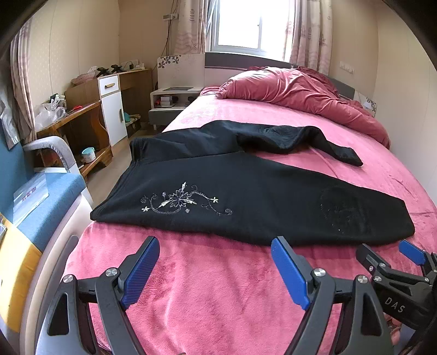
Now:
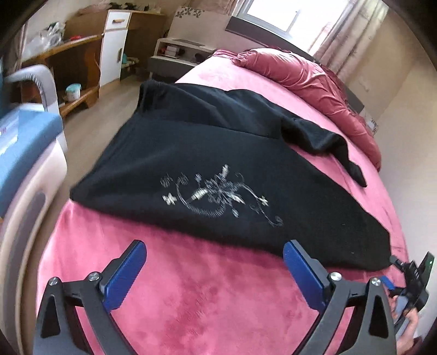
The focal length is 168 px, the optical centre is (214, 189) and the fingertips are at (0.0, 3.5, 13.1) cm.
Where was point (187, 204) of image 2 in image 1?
[156, 210]
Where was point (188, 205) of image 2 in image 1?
[156, 211]
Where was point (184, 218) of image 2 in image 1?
[153, 219]
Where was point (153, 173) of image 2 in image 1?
[138, 196]
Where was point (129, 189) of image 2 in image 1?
[123, 207]
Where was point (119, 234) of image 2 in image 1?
[117, 233]
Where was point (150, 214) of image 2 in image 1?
[134, 219]
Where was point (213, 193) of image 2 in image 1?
[174, 201]
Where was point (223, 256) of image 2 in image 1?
[181, 241]
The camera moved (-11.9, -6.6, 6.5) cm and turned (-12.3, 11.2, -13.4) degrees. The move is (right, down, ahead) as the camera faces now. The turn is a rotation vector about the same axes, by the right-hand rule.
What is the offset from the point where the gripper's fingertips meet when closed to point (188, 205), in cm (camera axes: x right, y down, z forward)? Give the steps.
In image 1: (156, 211)
Lens distortion: small
With the camera's turn undone = (156, 211) rotated by (12.3, -11.2, 13.4) degrees = (116, 156)
Parallax in x = 116 − 188 = -72 px
Pixels from centre = 116 − 214 = -98 px
Depth = (focal length × move right − pixels from centre × move ahead) ÷ parallax = (168 × (-11.9) − (-98) × 6.5) ÷ (-72) = (-1999.2 − (-637)) ÷ (-72) = -1362.2 ÷ (-72) = 18.9 cm
Right of the camera = (x − centre x) × depth ÷ focal length = (188 − 214) × 18.9 ÷ 168 = -2.9 cm
Down from the camera = (y − centre y) × depth ÷ focal length = (205 − 189) × 18.9 ÷ 168 = 1.8 cm
Offset = (right, down, depth) − fingertips = (-2.9, 1.8, 18.9) − (0.0, 3.5, 13.1) = (-2.9, -1.7, 5.8) cm
Between the fingers? no
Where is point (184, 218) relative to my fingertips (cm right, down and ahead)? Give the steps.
In image 1: (153, 219)
Lens distortion: too large to triangulate
Estimated depth ≈ 17.0 cm
Right of the camera = (x − centre x) × depth ÷ focal length = (184 − 214) × 17.0 ÷ 168 = -3.0 cm
Down from the camera = (y − centre y) × depth ÷ focal length = (218 − 189) × 17.0 ÷ 168 = 2.9 cm
Offset = (right, down, depth) − fingertips = (-3.0, 2.9, 17.0) − (0.0, 3.5, 13.1) = (-3.0, -0.6, 3.9) cm
Between the fingers? no
